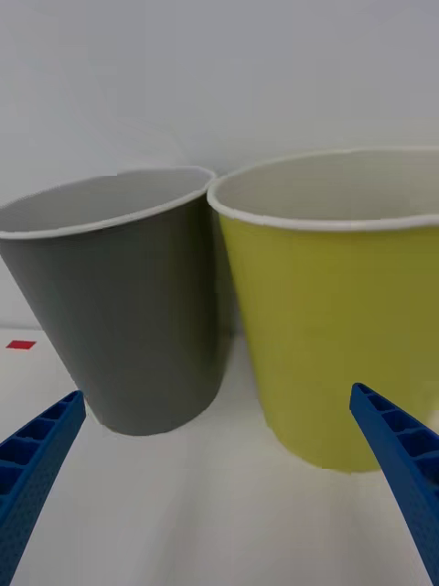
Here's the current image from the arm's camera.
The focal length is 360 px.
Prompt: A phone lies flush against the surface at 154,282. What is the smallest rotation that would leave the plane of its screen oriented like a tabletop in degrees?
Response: ~82 deg.

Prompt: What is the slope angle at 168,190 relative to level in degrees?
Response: ~77 deg.

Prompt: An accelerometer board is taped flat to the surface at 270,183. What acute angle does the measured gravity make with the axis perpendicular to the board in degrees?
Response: ~70 deg.

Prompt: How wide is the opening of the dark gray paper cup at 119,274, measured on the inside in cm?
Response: ~19 cm.

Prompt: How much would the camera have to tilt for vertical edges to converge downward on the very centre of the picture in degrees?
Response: ~61 deg.

